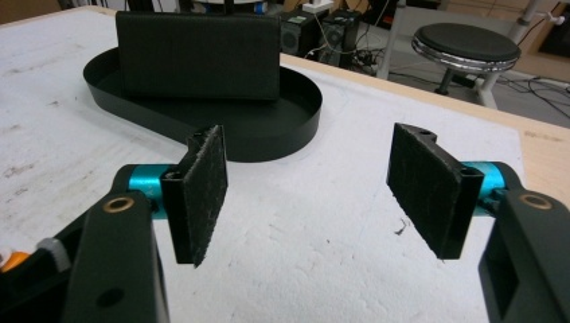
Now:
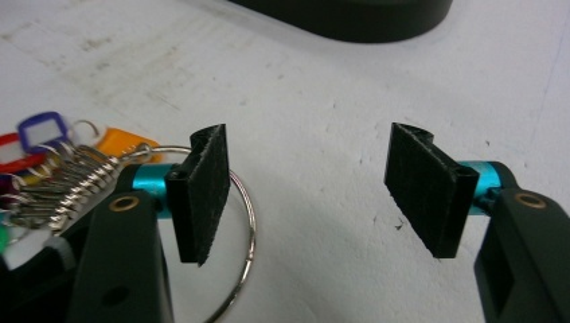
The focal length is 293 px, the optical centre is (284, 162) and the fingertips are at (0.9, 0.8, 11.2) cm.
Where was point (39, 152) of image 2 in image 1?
out of view
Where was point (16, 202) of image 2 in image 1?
out of view
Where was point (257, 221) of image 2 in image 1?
out of view
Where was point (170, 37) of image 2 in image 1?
[89, 161]
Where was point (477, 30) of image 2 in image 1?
[335, 147]
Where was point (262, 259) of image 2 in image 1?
out of view
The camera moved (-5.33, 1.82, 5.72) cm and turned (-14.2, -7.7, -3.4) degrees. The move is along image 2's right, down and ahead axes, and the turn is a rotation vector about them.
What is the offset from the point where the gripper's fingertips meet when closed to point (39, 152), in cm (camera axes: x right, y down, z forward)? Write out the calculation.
Same point in image 1: out of view, so can't triangulate
Depth by eye ≈ 15.4 cm
Right of the camera = (x - centre x) * depth / focal length = (39 - 284) * 15.4 / 293 = -12.9 cm
Down from the camera = (y - centre y) * depth / focal length = (152 - 162) * 15.4 / 293 = -0.5 cm
Offset = (right, down, depth) - fingertips = (-12.9, -0.5, 15.4) - (0.9, 0.8, 11.2) = (-13.8, -1.3, 4.2) cm
Is that point where the fingertips would close? no
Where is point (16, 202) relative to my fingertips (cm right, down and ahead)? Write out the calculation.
Same point in image 1: out of view, so can't triangulate
Depth by eye ≈ 13.7 cm
Right of the camera ≈ -12.7 cm
Down from the camera ≈ 1.9 cm
Offset = (right, down, depth) - fingertips = (-12.7, 1.9, 13.7) - (0.9, 0.8, 11.2) = (-13.6, 1.1, 2.5) cm
Is that point where the fingertips would close? no
